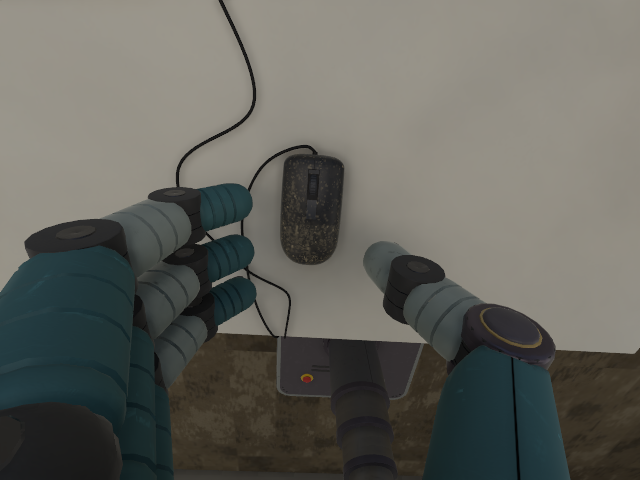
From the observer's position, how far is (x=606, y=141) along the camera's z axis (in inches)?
10.04

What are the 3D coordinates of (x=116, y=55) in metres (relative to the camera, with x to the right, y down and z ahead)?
(-0.160, -0.145, 0.221)

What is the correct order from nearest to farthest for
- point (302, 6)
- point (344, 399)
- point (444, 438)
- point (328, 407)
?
1. point (444, 438)
2. point (302, 6)
3. point (344, 399)
4. point (328, 407)

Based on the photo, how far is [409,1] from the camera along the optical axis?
0.208m

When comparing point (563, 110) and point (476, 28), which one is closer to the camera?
point (476, 28)

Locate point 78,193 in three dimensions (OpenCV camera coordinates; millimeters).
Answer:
(-234, -45, 272)

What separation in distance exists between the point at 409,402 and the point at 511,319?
71.26 inches

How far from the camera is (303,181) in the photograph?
0.242 m

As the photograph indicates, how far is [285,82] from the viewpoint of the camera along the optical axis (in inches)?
9.08

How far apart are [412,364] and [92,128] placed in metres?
1.142

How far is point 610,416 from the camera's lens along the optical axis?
1710 mm

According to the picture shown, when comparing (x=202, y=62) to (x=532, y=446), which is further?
(x=202, y=62)

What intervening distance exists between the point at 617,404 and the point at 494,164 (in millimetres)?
2359

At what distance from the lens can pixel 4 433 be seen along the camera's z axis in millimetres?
43

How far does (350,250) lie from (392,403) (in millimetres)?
1668

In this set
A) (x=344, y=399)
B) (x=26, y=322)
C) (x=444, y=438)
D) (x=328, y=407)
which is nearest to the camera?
(x=26, y=322)

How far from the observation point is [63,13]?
0.209 meters

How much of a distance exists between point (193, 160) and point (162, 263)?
0.137 meters

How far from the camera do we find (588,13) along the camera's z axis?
21.2cm

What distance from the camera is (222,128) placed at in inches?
9.70

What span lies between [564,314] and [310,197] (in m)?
0.355

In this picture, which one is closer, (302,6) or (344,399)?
(302,6)

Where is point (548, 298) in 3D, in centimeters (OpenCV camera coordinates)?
(27.6, 7.1, 33.8)
